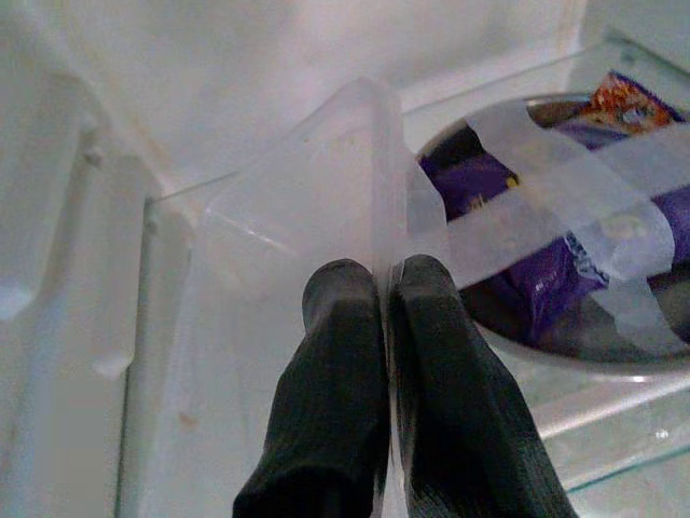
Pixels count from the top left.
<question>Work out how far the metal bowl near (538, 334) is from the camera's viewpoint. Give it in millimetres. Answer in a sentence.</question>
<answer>The range from the camera to the metal bowl near (538, 334) is 169 mm.</answer>
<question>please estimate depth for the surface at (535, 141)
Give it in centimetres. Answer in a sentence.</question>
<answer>The distance between the lens and the surface at (535, 141) is 20.1 cm.</answer>
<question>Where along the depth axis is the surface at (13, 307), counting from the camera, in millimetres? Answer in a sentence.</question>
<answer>The surface at (13, 307) has a depth from the camera of 162 mm.</answer>
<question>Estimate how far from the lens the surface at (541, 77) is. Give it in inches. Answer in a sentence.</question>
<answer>In camera coordinates, the surface at (541, 77) has a depth of 12.7 in.</answer>
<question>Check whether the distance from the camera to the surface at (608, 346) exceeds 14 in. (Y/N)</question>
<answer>N</answer>
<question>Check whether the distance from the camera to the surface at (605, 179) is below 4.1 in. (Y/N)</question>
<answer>N</answer>
